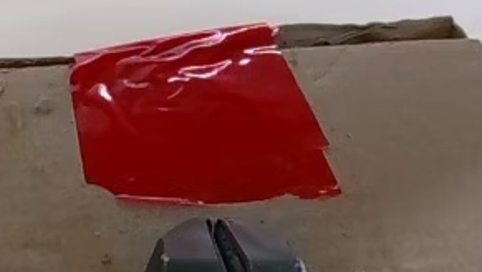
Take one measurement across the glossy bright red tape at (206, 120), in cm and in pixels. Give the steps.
Physical size ≈ 4.5 cm
Edge pixels: (80, 136), (310, 108)
Apparent size = √((310 − 80)² + (136 − 108)²) = 232 px
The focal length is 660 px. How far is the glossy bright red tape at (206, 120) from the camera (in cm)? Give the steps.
Depth = focal length × physical size / apparent size = 660 × 4.5 / 232 = 12.8 cm
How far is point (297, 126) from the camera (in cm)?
12.5
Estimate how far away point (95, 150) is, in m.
0.119
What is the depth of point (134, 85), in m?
0.131
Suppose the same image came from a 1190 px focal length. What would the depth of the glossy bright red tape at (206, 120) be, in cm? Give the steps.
Depth = focal length × physical size / apparent size = 1190 × 4.5 / 232 = 23.1 cm
